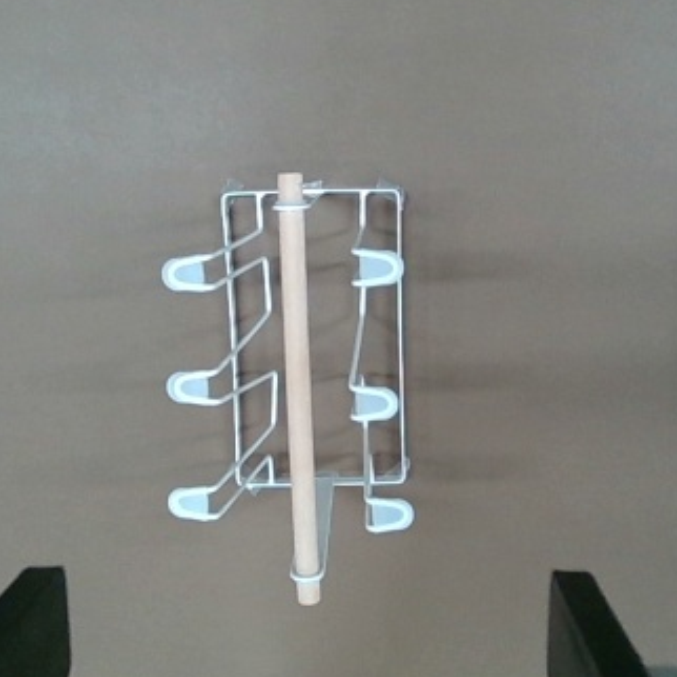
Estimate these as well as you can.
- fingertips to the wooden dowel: 2.7 cm to the left; 10.7 cm up; 28.2 cm forward
